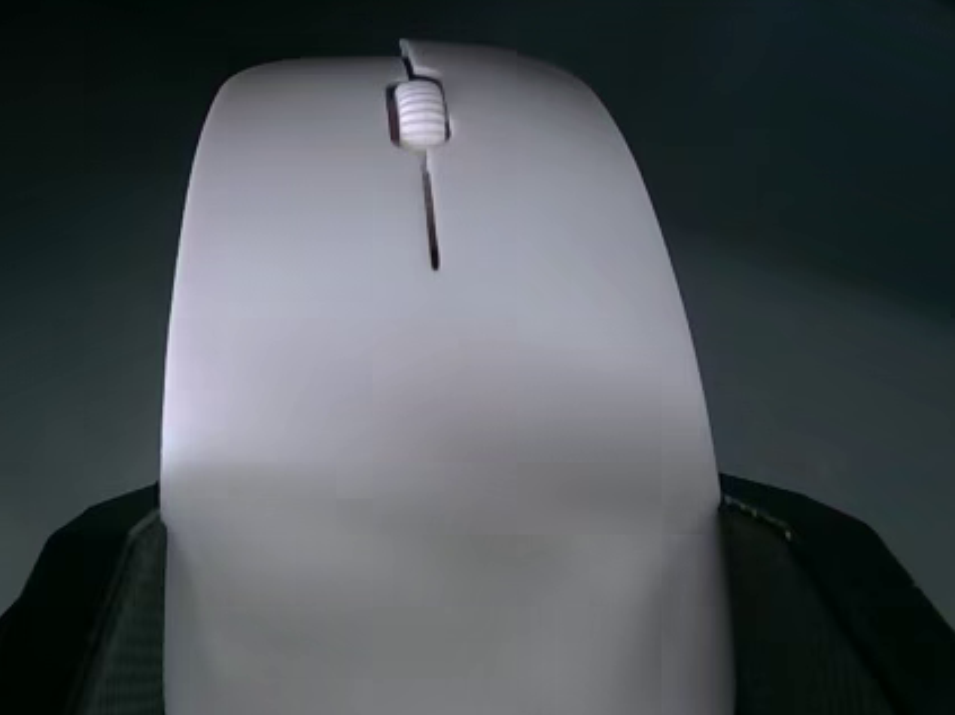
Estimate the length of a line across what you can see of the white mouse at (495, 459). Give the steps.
Real span: about 5.3 cm
Edges: (163, 467), (711, 455)
Apparent span = sqrt((711 - 163)^2 + (467 - 455)^2) = 548 px
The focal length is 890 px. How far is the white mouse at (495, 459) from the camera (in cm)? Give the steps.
Depth = focal length * real span / apparent span = 890 * 5.3 / 548 = 8.6 cm
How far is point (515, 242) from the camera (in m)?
0.097
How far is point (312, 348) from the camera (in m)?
0.089
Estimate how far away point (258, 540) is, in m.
0.081
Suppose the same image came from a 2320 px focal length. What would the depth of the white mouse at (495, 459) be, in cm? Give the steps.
Depth = focal length * real span / apparent span = 2320 * 5.3 / 548 = 22.4 cm
